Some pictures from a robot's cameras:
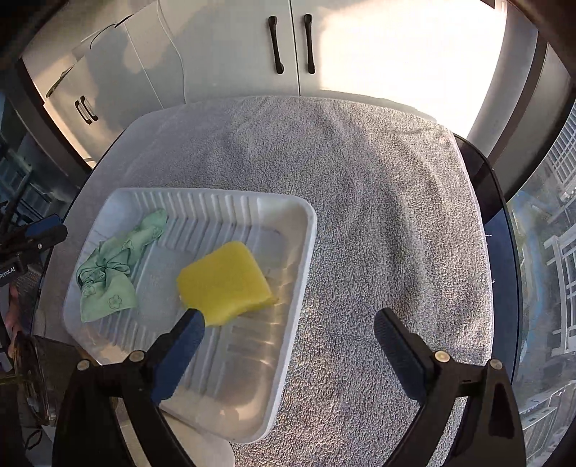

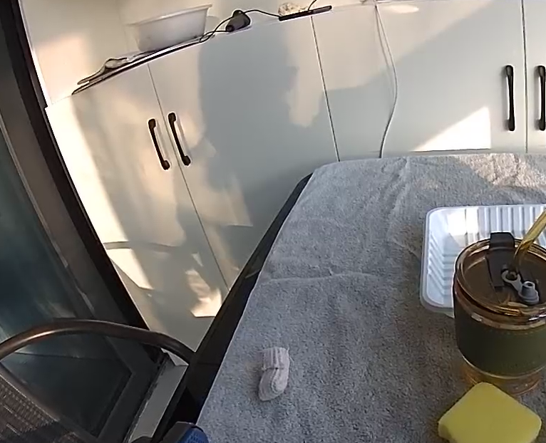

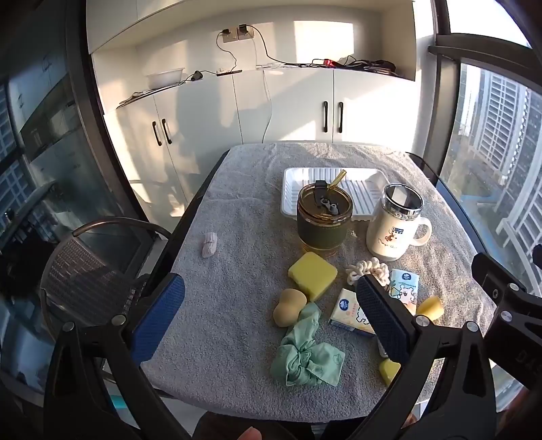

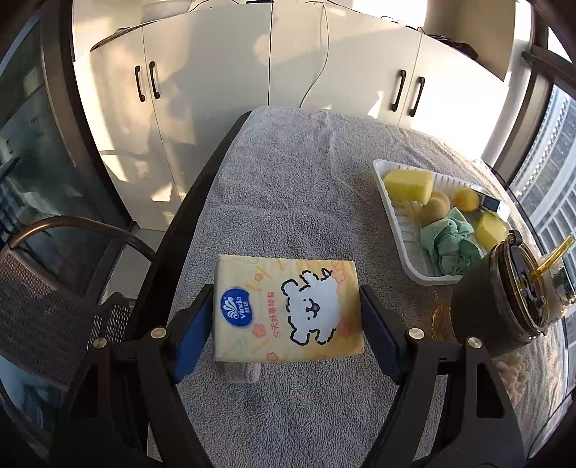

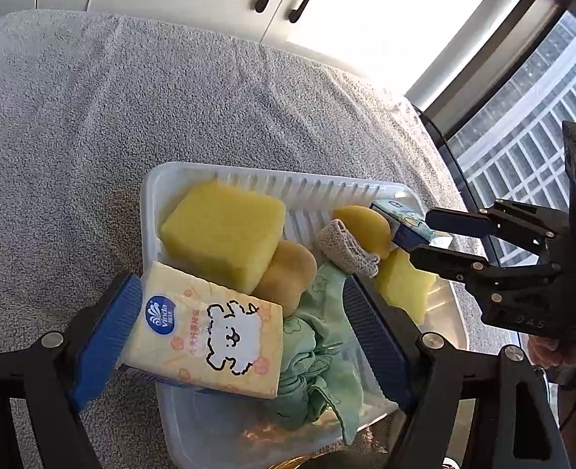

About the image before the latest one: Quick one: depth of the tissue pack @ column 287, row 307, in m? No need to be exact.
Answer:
0.10 m
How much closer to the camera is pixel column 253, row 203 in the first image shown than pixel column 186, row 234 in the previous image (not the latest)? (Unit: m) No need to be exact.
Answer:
0.04 m
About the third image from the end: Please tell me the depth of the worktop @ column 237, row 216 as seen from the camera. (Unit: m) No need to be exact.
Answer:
0.47 m
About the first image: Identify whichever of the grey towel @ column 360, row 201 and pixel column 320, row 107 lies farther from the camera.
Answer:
pixel column 320, row 107
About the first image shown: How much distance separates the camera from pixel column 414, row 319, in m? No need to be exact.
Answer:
0.16 m
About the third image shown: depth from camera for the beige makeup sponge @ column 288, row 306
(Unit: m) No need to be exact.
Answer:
0.27 m
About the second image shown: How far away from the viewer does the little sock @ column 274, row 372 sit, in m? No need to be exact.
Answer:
0.38 m
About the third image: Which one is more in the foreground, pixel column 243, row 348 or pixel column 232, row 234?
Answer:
pixel column 243, row 348
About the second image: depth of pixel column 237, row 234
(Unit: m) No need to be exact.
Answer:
1.11 m
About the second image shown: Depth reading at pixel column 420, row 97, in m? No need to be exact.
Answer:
0.79 m
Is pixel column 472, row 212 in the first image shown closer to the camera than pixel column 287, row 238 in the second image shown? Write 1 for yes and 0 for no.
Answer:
1
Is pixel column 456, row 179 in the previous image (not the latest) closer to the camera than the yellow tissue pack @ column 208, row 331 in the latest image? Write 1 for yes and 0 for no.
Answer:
0
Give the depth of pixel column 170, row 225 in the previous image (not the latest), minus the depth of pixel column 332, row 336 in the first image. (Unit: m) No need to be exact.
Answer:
0.08 m
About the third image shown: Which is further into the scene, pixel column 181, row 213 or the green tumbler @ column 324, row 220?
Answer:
pixel column 181, row 213
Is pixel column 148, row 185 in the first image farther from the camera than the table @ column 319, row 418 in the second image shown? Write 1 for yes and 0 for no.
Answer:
0
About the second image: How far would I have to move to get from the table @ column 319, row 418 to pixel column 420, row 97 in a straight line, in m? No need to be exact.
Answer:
0.64 m
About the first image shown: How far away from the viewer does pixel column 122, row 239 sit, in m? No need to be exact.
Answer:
0.18 m
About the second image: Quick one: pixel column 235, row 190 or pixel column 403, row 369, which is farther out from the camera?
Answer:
pixel column 235, row 190
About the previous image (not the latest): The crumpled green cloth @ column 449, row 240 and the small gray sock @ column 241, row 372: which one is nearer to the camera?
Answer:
the small gray sock
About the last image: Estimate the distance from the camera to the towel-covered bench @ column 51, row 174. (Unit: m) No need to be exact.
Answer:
0.17 m
